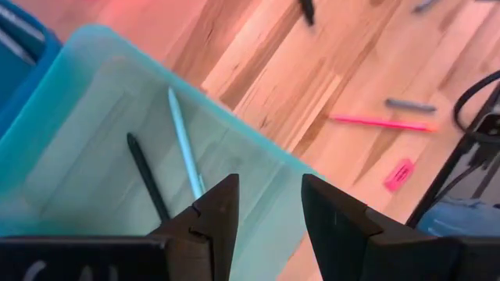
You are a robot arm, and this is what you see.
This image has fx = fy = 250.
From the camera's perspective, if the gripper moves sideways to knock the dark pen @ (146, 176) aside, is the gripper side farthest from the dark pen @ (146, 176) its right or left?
right
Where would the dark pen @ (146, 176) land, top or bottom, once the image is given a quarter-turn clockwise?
top
